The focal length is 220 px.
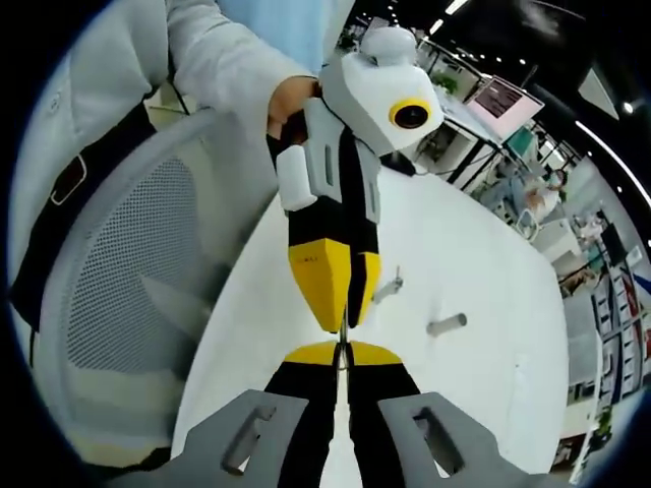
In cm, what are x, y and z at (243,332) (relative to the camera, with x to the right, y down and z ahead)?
(-10.5, 9.7, 21.5)

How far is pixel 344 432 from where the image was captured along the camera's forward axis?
7.23 inches

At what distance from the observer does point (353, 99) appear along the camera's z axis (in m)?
0.10

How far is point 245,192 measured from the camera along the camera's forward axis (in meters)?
0.28

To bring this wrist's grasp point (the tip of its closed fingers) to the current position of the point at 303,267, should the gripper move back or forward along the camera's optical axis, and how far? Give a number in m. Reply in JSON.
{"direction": "back", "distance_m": 0.020}

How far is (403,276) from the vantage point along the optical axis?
32.5 centimetres

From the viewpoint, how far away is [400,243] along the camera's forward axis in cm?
35.8

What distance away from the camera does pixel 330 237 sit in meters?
0.10

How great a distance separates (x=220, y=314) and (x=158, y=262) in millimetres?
94

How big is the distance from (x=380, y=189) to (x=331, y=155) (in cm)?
32.5

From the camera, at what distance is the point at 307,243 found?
10.4 cm

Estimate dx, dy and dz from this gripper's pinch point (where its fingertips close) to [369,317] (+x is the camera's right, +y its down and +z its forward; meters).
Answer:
(0.040, 0.031, 0.147)

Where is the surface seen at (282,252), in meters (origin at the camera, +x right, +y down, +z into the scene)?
(-0.072, 0.006, 0.282)

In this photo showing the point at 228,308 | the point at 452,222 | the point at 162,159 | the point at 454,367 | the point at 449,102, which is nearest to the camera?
the point at 162,159

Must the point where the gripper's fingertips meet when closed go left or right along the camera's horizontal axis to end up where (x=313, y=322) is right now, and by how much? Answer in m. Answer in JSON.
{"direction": "left", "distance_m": 0.031}

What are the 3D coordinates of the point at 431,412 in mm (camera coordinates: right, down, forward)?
(28, 49, 45)

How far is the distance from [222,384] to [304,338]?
0.375ft

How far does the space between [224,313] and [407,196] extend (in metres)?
0.40

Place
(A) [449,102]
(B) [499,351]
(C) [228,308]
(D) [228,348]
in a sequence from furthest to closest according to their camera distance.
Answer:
(A) [449,102] > (B) [499,351] > (C) [228,308] > (D) [228,348]

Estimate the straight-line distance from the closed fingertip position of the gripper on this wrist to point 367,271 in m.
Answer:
0.05

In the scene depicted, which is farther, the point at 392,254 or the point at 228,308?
the point at 392,254

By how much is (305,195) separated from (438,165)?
2477 millimetres

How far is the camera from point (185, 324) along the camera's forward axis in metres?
0.21

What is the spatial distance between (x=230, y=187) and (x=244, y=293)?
136 millimetres

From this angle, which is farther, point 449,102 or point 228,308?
point 449,102

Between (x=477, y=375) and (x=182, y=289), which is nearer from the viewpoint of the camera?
(x=182, y=289)

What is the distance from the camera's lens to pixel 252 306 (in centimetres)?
23.4
